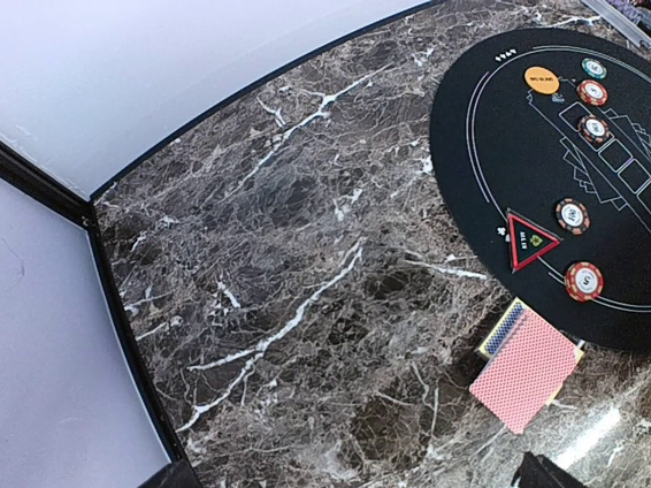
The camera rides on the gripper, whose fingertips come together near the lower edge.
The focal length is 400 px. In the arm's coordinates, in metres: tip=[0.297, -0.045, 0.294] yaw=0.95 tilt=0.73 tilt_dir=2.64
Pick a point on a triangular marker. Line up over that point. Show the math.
Triangular marker: pixel (533, 241)
Going straight down, the gripper lands at: (385, 423)
Error right in the image ≈ 0.164 m
Error up in the image ≈ 0.175 m
Image right, in the arm's axes = (cos(yaw), sin(yaw)) = (cos(0.95), sin(0.95)) = (0.582, 0.813)
Image up, in the arm's axes = (-sin(yaw), cos(yaw)) = (-0.813, 0.582)
Move = error right · image right + error up · image up = 0.164 · (0.582, 0.813) + 0.175 · (-0.813, 0.582) = (-0.047, 0.235) m
Target = tip + move = (0.297, -0.045) + (-0.047, 0.235) = (0.250, 0.190) m
Distance to move = √((-0.047)² + 0.235²) = 0.240 m
Lined up to begin with (within 0.02 m)? 0.240 ≥ 0.02, so no
